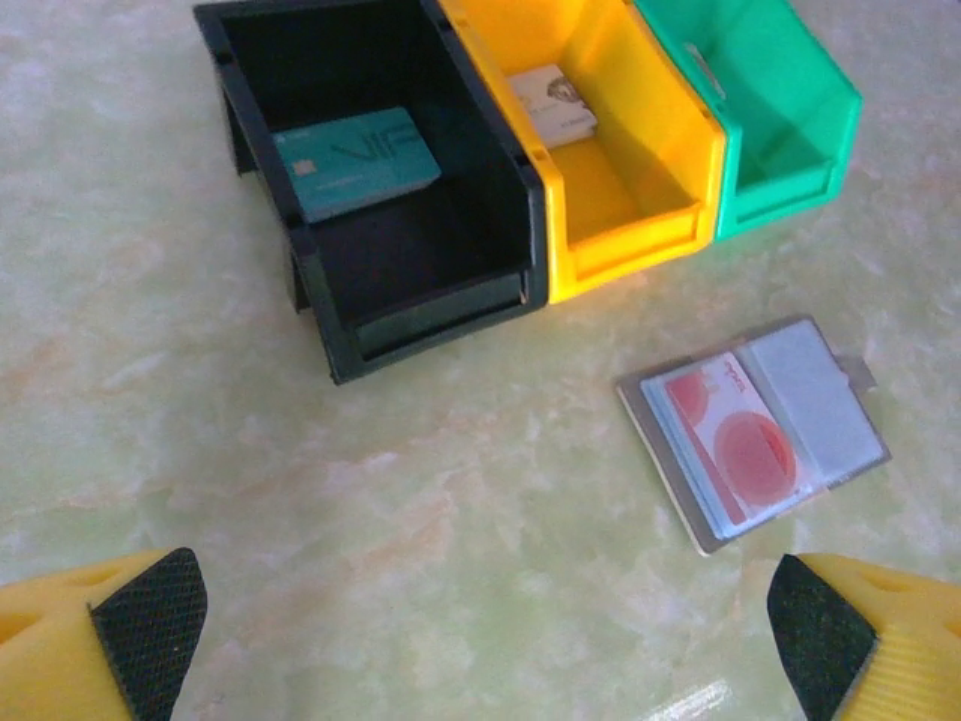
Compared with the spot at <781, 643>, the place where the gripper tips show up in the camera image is higher.
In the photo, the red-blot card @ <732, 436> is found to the right of the gripper.
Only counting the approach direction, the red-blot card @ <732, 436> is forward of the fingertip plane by 204 millimeters.
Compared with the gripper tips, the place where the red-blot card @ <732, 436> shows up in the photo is higher.
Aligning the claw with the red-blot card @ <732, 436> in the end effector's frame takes 137 millimeters right and 127 millimeters down.
